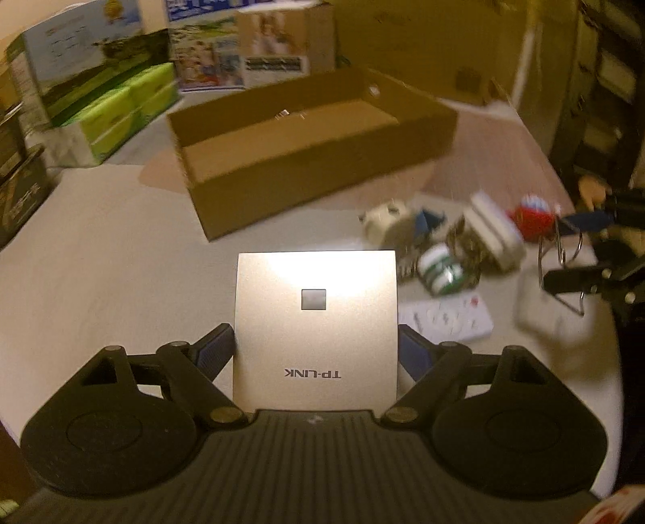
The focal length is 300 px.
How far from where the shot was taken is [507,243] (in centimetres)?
20.5

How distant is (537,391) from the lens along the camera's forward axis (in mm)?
56

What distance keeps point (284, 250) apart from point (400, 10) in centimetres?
49.5

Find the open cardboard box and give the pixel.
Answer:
(310, 145)

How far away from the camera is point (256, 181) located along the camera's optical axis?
0.831 feet

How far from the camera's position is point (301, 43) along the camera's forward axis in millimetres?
388

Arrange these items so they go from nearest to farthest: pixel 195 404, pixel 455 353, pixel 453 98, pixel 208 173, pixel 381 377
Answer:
pixel 195 404
pixel 455 353
pixel 381 377
pixel 208 173
pixel 453 98

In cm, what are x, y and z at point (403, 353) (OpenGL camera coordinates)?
(3.9, -4.3, -12.4)

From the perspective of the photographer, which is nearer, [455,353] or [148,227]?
[455,353]

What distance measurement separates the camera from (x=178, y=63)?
1.753ft

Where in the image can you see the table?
(100, 262)

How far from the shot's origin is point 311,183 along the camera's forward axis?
290 mm

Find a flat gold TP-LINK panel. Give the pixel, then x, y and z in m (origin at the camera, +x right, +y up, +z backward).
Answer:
(317, 322), at (0.001, -0.031, -0.136)

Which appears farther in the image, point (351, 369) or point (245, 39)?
point (245, 39)

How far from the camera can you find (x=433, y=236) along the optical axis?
27.7 centimetres

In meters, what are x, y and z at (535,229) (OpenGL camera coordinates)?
(0.232, 0.027, -0.253)

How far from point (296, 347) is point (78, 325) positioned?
9.21 inches

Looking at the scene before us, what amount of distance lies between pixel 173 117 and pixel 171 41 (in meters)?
0.345

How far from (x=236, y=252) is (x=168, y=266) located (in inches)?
2.65

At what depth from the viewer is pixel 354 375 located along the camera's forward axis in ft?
0.412
